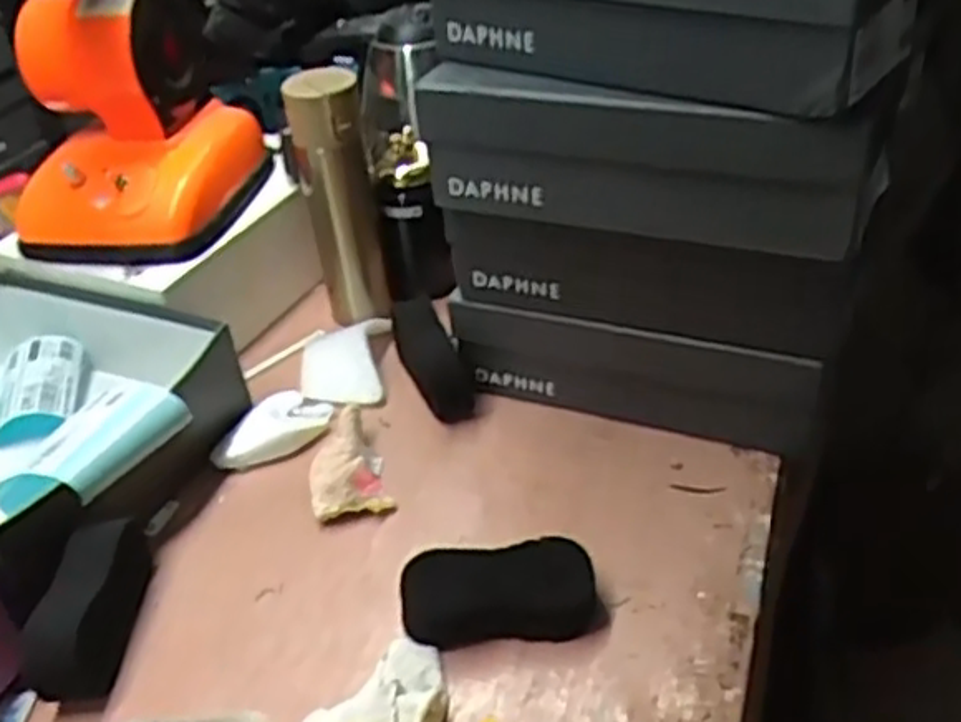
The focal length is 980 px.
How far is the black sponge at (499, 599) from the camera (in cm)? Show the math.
Endpoints: (400, 598), (596, 584)
True span ≈ 13.1 cm
Span in the image = √((596 − 400)² + (598 − 584)²) = 196 px
Distance from the camera = focal length × true span / span in the image = 980 × 13.1 / 196 = 65.5 cm
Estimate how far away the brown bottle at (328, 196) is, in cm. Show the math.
Endpoints: (315, 67), (356, 324)
True span ≈ 23.5 cm
Span in the image = √((356 − 315)² + (324 − 67)²) = 260 px
Distance from the camera = focal length × true span / span in the image = 980 × 23.5 / 260 = 88.6 cm
